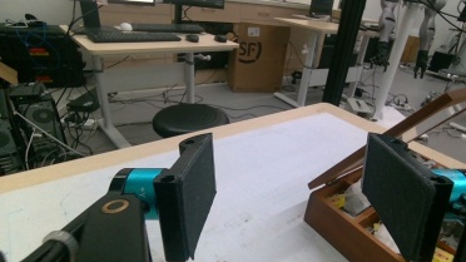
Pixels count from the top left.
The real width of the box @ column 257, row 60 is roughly 0.53 metres.
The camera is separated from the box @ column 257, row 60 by 2.60 metres.
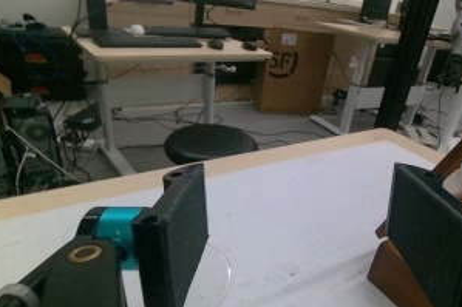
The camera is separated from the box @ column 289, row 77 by 2.59 metres.
